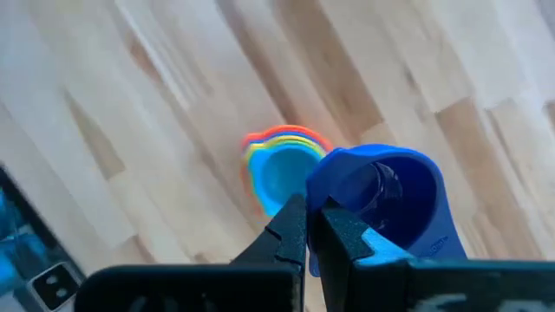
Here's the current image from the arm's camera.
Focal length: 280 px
sensor-to-surface at <359, 27> distance: 27 cm
sensor-to-purple cup at <381, 204> distance: 13 cm
sensor-to-table at <199, 165> distance: 31 cm
sensor-to-surface at <445, 247> distance: 12 cm
sensor-to-surface at <9, 261> distance: 31 cm
sensor-to-surface at <368, 122> distance: 29 cm
sensor-to-surface at <497, 216> distance: 29 cm
distance camera to the surface at <55, 248>: 34 cm
